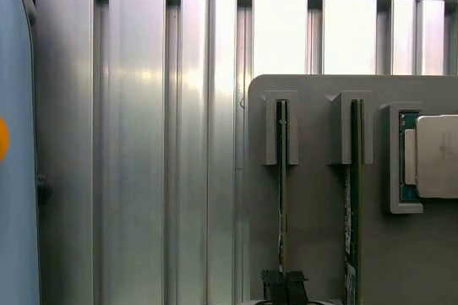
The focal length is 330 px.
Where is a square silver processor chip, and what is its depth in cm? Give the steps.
Position in the image: (451, 141)
Opposite edges: (452, 115), (452, 198)
Apparent size = 198 − 115 = 83 px
True size ≈ 4.3 cm
Depth = focal length × true size ÷ apparent size = 330 × 4.3 ÷ 83 = 17.1 cm
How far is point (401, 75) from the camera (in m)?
0.185
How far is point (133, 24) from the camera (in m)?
0.185
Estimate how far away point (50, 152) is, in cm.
18.3
